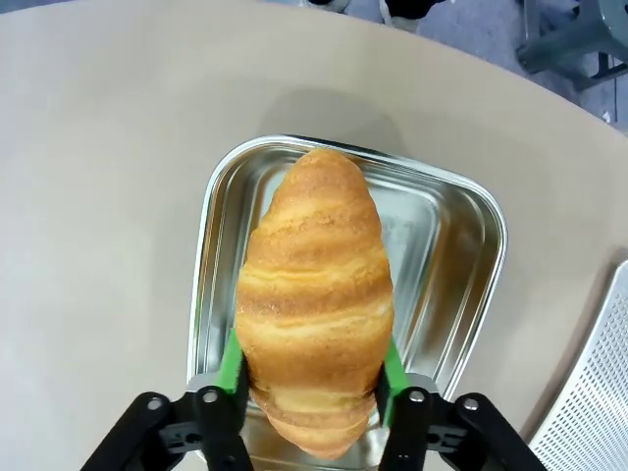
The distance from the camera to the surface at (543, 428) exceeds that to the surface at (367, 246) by 4.5 in.
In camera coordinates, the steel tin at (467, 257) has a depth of 6.5 in.
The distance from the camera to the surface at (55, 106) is 6.8 in.
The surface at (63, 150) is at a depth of 7.2 in.
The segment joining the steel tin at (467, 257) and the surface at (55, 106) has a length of 10.3 in.
